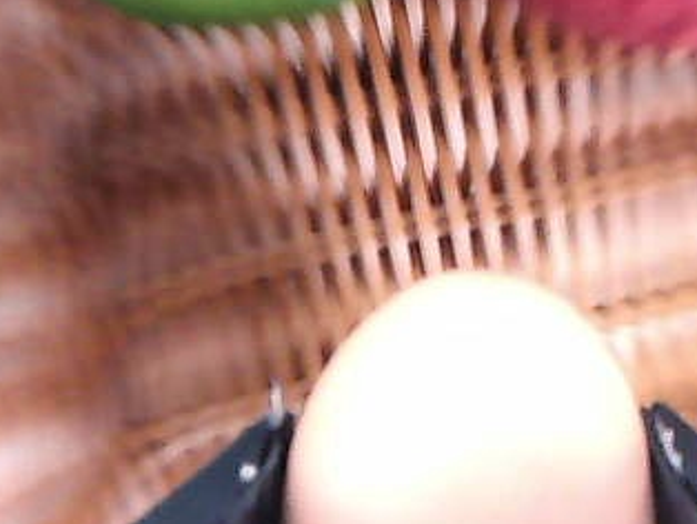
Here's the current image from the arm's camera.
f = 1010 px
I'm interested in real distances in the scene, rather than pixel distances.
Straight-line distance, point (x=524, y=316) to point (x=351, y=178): 7.5 cm.
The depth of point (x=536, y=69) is 17.7 cm.
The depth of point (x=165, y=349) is 18.8 cm.
